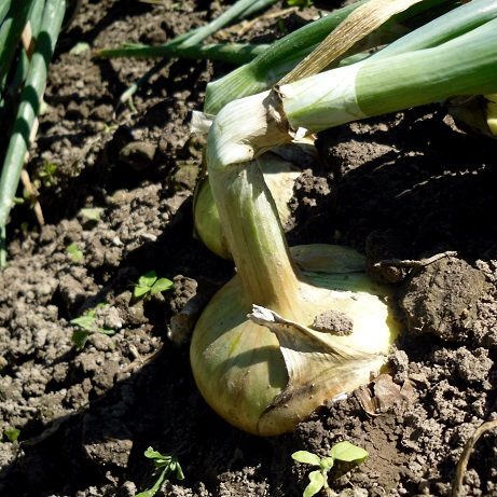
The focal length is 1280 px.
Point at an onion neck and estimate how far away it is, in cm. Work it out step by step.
Location: (251, 201)
Endpoints: (236, 101), (275, 311)
Span in the image = sqrt((275 - 236)**2 + (311 - 101)**2) = 214 px
Real span ~ 8.6 cm
Distance = focal length * real span / span in the image = 1280 * 8.6 / 214 = 51.4 cm
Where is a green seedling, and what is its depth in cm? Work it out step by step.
Location: (87, 328)
Endpoints: (73, 343), (105, 304)
Span in the image = sqrt((105 - 73)**2 + (343 - 304)**2) = 50 px
Real span ~ 2.5 cm
Distance = focal length * real span / span in the image = 1280 * 2.5 / 50 = 64.0 cm
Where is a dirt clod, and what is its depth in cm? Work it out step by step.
Location: (443, 299)
Endpoints: (410, 332), (475, 268)
Span in the image = sqrt((475 - 410)**2 + (332 - 268)**2) = 91 px
Real span ~ 3.7 cm
Distance = focal length * real span / span in the image = 1280 * 3.7 / 91 = 52.0 cm
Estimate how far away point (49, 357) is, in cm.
64.3
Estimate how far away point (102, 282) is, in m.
0.676
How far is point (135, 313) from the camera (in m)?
0.634
